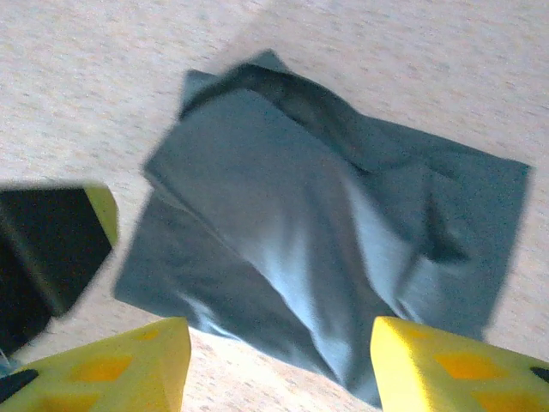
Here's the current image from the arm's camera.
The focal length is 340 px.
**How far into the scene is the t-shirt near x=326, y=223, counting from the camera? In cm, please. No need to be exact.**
Around 23 centimetres

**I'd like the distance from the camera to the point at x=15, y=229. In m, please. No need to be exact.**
Around 0.12 metres

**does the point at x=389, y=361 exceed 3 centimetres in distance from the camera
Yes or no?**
Yes

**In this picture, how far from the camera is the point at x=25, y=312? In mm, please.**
Around 132 millimetres

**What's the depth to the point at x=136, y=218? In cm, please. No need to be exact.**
Around 31 centimetres

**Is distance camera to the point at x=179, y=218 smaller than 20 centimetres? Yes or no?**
No

